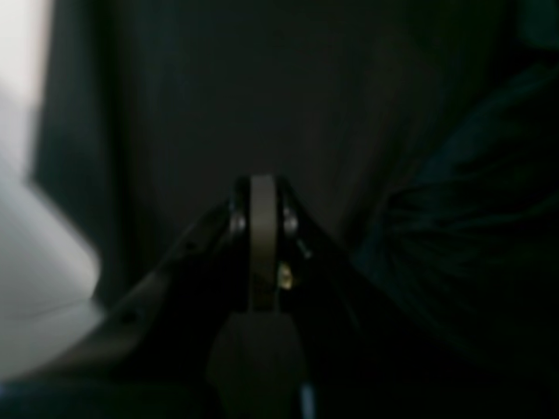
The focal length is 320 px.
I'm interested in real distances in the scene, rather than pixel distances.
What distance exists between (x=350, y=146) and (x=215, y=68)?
122 millimetres

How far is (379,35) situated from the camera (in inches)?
7.04

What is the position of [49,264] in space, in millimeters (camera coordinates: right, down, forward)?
(-276, 66, 360)

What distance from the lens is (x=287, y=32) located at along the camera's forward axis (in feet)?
0.67

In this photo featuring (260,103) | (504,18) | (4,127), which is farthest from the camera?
(4,127)

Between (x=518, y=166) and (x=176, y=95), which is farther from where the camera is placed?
(x=176, y=95)

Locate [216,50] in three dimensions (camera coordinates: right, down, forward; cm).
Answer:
(-4.8, -11.9, 23.5)

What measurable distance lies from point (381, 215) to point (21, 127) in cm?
51.0

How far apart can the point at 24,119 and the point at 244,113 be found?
39.0 cm

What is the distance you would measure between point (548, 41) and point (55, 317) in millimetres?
444

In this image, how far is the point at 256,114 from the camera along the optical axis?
0.23 m

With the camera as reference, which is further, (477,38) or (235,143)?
(235,143)

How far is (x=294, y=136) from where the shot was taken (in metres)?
0.21

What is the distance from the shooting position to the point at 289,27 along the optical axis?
0.20 m

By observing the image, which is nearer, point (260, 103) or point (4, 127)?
point (260, 103)

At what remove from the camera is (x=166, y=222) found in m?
0.30

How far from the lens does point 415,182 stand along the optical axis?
18.5cm

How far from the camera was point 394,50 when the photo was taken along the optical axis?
177 mm

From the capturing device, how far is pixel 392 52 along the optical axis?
0.582 feet

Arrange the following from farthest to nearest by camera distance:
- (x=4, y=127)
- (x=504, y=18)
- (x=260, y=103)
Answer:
(x=4, y=127)
(x=260, y=103)
(x=504, y=18)

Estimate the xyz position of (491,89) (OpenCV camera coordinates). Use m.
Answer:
(0.104, -0.059, 0.162)

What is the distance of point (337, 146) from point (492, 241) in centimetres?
9.9

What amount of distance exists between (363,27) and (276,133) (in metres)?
0.08
